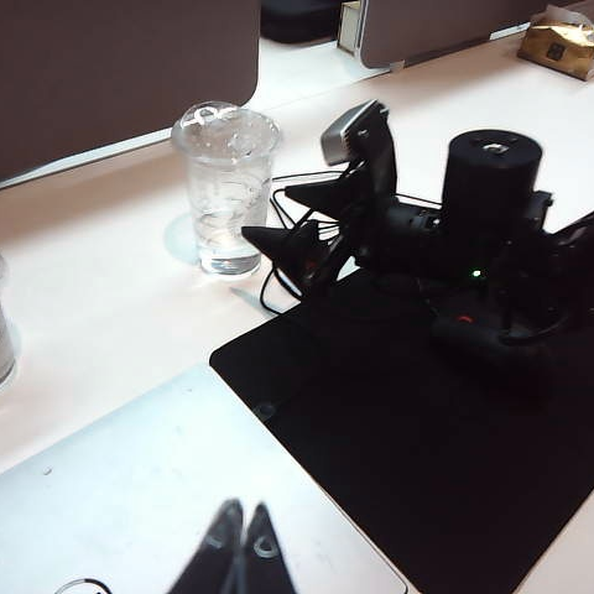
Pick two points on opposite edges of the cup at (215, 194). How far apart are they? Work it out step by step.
Physical span ≈ 16.6 cm
Opposite edges: (204, 272), (230, 103)
Apparent span = √((230 - 204)² + (272 - 103)²) = 171 px
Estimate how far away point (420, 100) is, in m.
0.889
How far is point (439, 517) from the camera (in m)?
0.400
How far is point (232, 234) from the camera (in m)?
0.521
